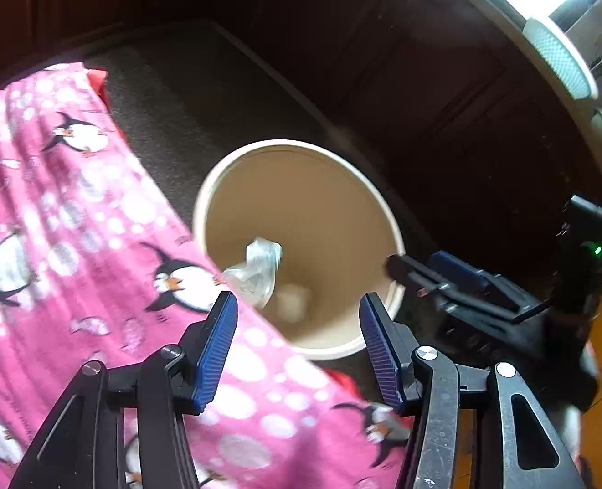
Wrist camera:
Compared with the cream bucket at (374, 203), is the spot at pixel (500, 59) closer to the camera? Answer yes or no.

no

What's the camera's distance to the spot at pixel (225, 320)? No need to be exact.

10 cm

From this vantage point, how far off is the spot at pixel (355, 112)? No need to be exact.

94 cm

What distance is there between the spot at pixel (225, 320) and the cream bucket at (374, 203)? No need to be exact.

33 cm

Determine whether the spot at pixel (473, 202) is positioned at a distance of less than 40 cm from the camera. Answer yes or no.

no

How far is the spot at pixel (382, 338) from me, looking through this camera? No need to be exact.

9 cm

